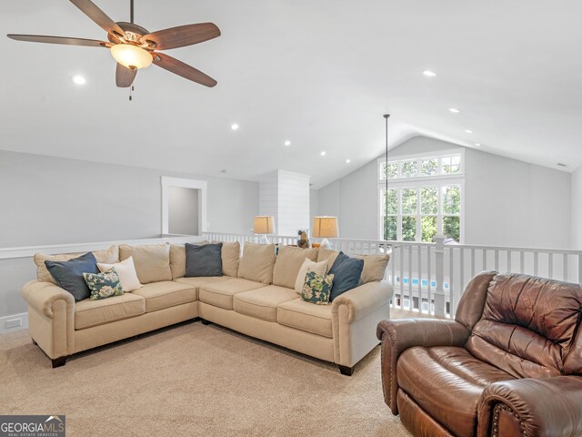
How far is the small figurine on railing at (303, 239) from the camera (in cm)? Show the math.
Edges: (303, 230), (303, 248)
Real size ~ 25.5 cm
Apparent size = 248 - 230 = 18 px
Focal length ~ 320 px
Distance = focal length * real size / apparent size = 320 * 25.5 / 18 = 453.3 cm
